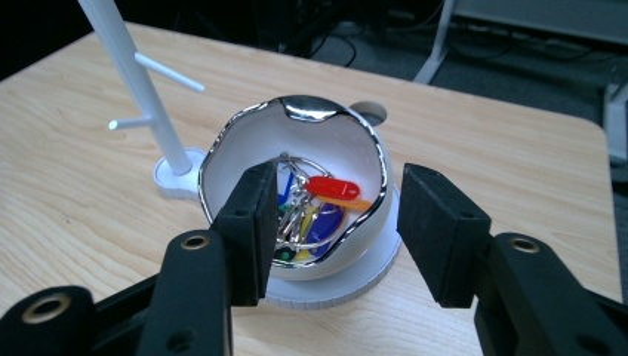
1. Looking at this photo, what's the depth of the tabletop @ 67,200? Report lengths in millimeters. Just the number.
336
2. I'd like to know which is nearer the camera: the white bowl @ 222,159 or the spot at pixel 37,221.
white bowl @ 222,159
3. distance from camera to the peg stand @ 139,89? Report lengths in millimeters. Just the number.
255
4. Which is further into the scene, the spot at pixel 301,92 or the spot at pixel 416,76?
spot at pixel 416,76
